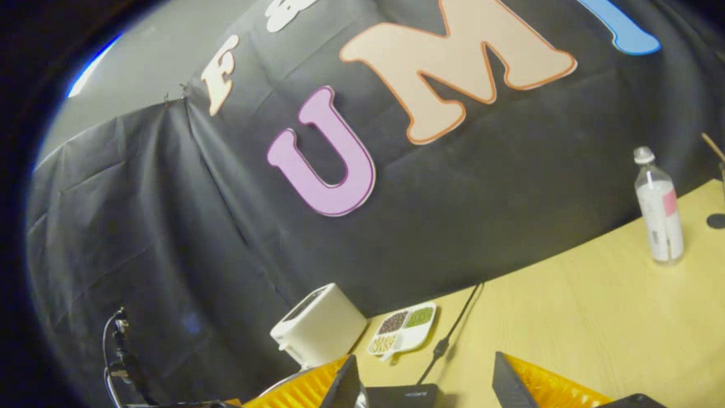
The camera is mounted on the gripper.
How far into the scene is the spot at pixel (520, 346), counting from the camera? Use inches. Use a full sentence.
The camera is separated from the spot at pixel (520, 346) by 10.6 in.
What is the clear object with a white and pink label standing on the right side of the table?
It is a bottle with a white cap.
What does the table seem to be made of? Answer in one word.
Wood
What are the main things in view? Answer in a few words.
Toaster, divided tray, bottle, table, wall letters, gripper fingers
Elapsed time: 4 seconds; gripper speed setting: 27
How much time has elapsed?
The elapsed time is 4 seconds.
